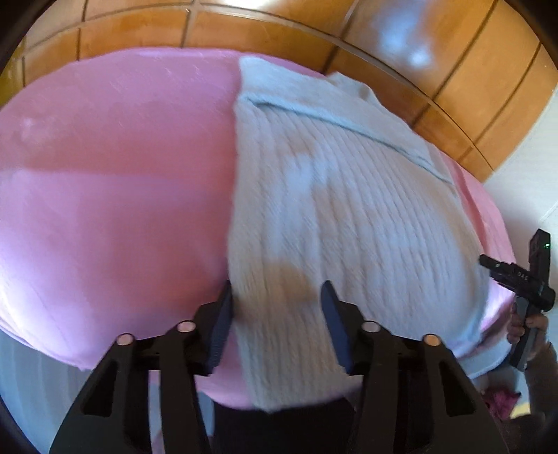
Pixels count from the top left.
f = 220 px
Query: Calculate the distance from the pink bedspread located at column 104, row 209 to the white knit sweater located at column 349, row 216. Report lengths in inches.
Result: 7.5 inches
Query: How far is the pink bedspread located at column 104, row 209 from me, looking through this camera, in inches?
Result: 4.4 inches
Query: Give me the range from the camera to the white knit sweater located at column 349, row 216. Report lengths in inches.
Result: 6.8 inches
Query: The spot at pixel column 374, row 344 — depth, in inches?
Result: 2.6 inches
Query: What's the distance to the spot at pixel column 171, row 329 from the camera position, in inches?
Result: 2.8 inches
